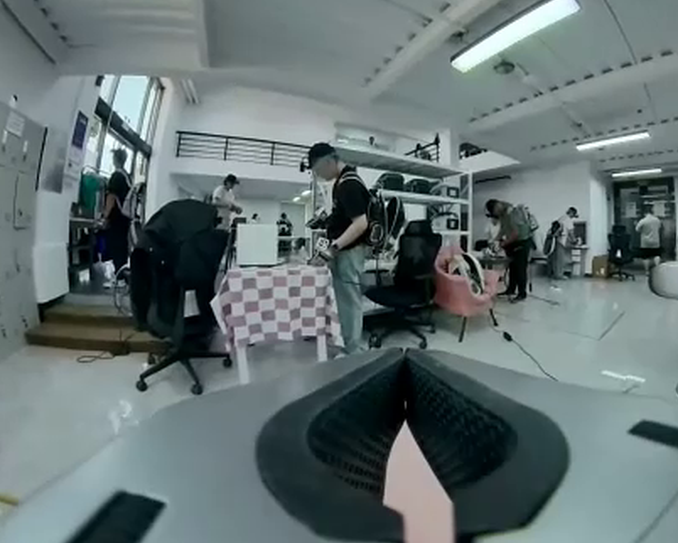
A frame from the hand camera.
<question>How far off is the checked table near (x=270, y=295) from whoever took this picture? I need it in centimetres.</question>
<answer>Approximately 151.1 cm.</answer>
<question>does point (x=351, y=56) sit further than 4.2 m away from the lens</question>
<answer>Nope.</answer>
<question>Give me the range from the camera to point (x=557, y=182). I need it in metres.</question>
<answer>Approximately 3.870 m.</answer>
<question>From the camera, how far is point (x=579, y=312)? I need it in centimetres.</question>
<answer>Approximately 219.4 cm.</answer>
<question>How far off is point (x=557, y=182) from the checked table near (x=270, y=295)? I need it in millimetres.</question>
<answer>Approximately 5790 mm.</answer>
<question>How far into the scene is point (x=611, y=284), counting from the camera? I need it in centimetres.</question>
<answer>Approximately 302.3 cm.</answer>
